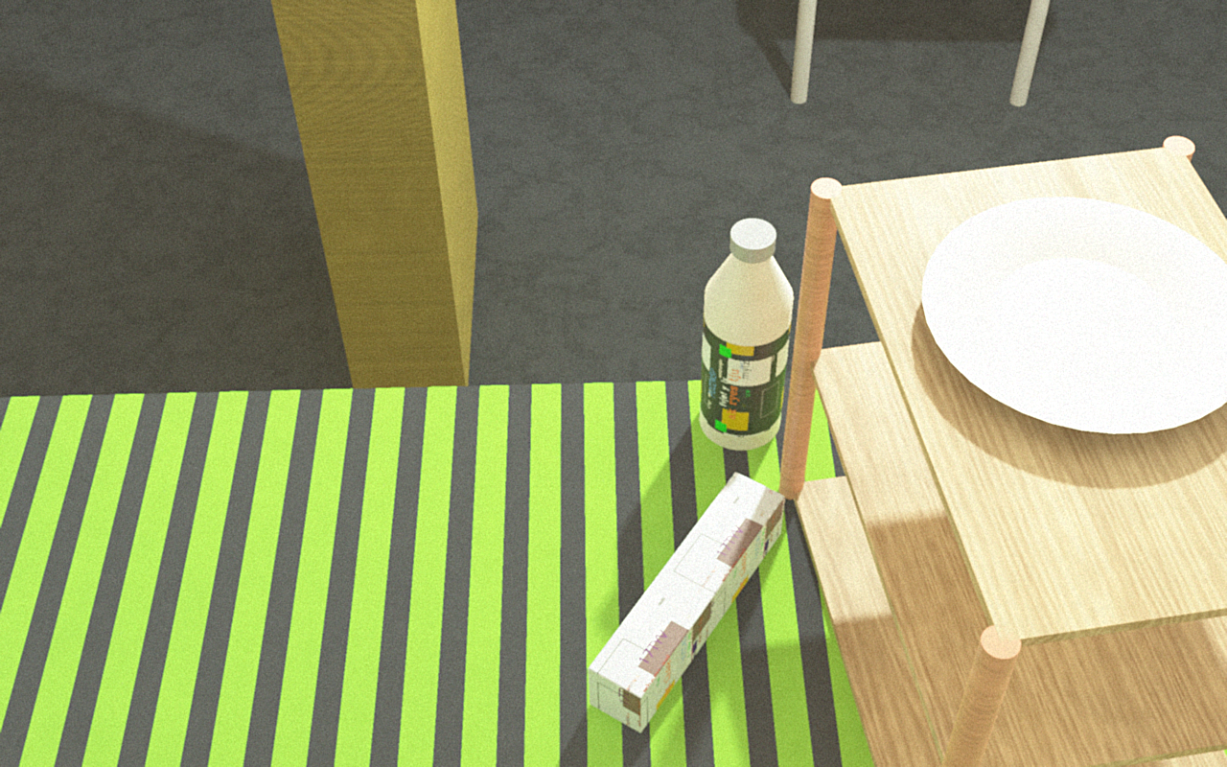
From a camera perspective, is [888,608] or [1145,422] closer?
[1145,422]

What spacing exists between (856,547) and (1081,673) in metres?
0.250

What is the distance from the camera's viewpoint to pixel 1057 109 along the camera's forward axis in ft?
8.732

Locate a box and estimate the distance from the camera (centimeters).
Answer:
(685,602), 100.4 centimeters

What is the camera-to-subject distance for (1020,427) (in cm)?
78.2

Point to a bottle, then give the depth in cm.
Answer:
[745,341], 105.8 cm

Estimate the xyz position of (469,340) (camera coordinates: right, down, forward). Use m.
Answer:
(-0.214, -0.063, 2.288)

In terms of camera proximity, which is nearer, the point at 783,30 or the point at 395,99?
the point at 395,99

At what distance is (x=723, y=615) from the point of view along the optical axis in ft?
3.446

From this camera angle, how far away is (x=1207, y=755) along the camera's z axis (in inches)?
38.14

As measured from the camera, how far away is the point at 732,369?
1082mm

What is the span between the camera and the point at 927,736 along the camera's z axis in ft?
3.215

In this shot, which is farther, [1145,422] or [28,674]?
[28,674]

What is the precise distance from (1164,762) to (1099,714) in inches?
6.65

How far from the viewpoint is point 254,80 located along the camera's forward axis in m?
2.748

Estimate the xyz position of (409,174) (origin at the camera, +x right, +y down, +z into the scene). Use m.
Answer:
(-0.253, -0.259, 1.915)

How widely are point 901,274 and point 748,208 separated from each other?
166.5 cm

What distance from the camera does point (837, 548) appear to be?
1.077 meters

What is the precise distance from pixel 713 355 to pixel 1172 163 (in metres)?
0.331
